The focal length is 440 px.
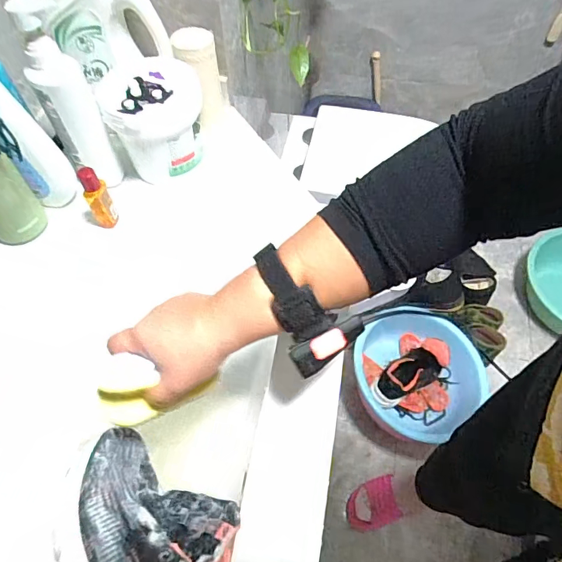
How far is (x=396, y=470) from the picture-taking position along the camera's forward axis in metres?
1.162

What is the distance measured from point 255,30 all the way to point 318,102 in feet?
2.831

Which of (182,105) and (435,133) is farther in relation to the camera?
(182,105)

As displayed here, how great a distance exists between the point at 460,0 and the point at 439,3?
0.195 ft

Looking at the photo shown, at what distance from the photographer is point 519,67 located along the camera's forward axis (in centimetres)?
141.2

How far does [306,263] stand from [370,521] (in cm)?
98.5

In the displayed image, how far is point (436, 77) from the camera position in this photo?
1470 mm

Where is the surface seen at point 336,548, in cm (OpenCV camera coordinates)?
(13.4, 64.4, 105.6)

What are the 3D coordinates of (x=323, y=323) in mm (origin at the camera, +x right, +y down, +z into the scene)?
(36, 36, 371)

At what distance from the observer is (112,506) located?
0.383 metres

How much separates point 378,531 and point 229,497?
2.342 ft

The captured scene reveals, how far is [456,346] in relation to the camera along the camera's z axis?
1.244 metres

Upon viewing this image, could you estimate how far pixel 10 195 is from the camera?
0.529 meters

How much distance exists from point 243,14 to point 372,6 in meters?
0.820

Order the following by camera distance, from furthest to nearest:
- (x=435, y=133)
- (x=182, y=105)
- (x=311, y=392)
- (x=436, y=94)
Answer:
(x=436, y=94), (x=182, y=105), (x=311, y=392), (x=435, y=133)

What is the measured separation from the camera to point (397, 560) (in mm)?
1072

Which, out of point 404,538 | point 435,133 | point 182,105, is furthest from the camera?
point 404,538

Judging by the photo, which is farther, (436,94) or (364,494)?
(436,94)

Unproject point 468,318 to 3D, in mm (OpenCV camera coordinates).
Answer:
(546, 109, 1278)

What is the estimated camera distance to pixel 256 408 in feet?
1.911

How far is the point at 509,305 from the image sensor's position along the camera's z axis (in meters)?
1.421

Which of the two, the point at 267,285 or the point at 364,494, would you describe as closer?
the point at 267,285

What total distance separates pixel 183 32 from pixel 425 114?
3.889 ft
